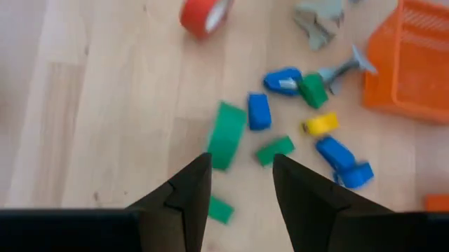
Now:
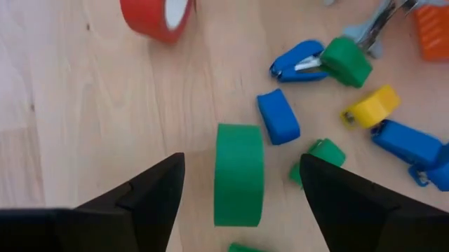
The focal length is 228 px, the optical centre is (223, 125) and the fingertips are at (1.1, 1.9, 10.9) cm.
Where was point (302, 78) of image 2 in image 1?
[281, 90]
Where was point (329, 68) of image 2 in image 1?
[301, 90]
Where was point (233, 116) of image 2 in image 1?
[229, 102]
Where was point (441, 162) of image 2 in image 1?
[352, 171]
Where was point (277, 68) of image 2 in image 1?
[268, 80]
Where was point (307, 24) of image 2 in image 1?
[295, 57]
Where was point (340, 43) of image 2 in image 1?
[312, 76]
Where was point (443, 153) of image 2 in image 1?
[354, 166]
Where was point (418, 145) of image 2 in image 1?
[341, 156]
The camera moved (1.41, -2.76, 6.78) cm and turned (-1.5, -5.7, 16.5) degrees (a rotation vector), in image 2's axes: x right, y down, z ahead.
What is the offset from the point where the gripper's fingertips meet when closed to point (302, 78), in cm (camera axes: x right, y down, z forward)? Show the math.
Same point in image 1: (281, 90)
Lens distortion: small
Corrected for the turn = (281, 90) rotated by (1.5, 5.7, -16.5) degrees = (292, 64)
Parallax in y = 64 - 78 = -14 px
Pixels from centre = 64 - 125 = -61 px
Depth = (focal length · move down - pixels from centre · move ahead) / parallax = (228 · (-2.76) - (-61) · 6.78) / (-14) = (-629.28 - (-413.58)) / (-14) = -215.7 / (-14) = 15.4 cm
Right of the camera = (x - centre x) · depth / focal length = (302 - 223) · 15.4 / 228 = 5.3 cm
Down from the camera = (y - centre y) · depth / focal length = (78 - 125) · 15.4 / 228 = -3.2 cm
Offset = (right, down, depth) - fingertips = (5.3, -3.2, 15.4) - (1.1, 1.9, 10.9) = (4.2, -5.1, 4.5) cm
Between the fingers? no
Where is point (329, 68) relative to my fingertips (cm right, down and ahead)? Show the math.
Same point in image 1: (301, 90)
Lens distortion: small, but there's too little parallax to triangulate reliably
Depth by eye ≈ 16.7 cm
Right of the camera = (x - centre x) · depth / focal length = (329 - 223) · 16.7 / 228 = 7.8 cm
Down from the camera = (y - centre y) · depth / focal length = (68 - 125) · 16.7 / 228 = -4.2 cm
Offset = (right, down, depth) - fingertips = (7.8, -4.2, 16.7) - (1.1, 1.9, 10.9) = (6.7, -6.1, 5.8) cm
Between the fingers? no
